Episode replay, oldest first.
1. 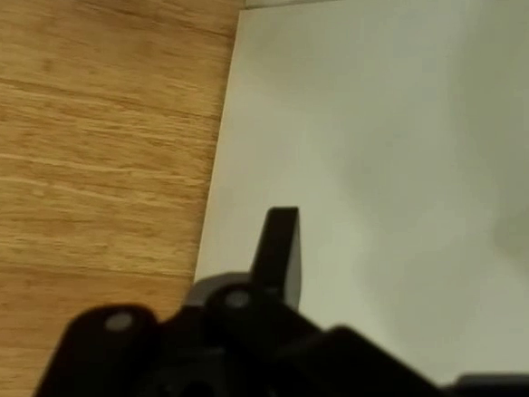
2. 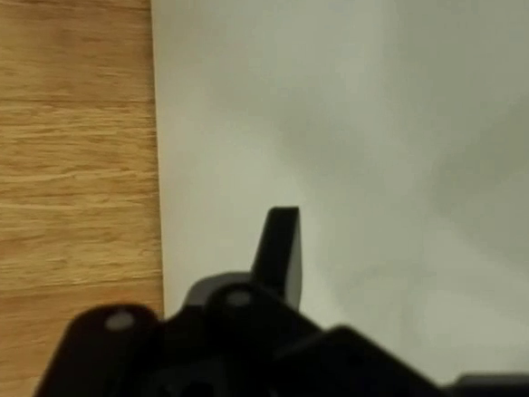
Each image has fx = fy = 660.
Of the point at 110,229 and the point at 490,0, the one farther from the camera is the point at 110,229.
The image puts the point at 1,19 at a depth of 95.3 cm.
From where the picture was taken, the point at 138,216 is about 108.2 cm away.
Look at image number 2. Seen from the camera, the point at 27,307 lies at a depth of 105.4 cm.
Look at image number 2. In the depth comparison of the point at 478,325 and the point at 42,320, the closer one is the point at 478,325.
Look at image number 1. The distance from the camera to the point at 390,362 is 9.1 cm.
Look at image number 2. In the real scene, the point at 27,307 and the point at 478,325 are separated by 88.2 cm, point to point.
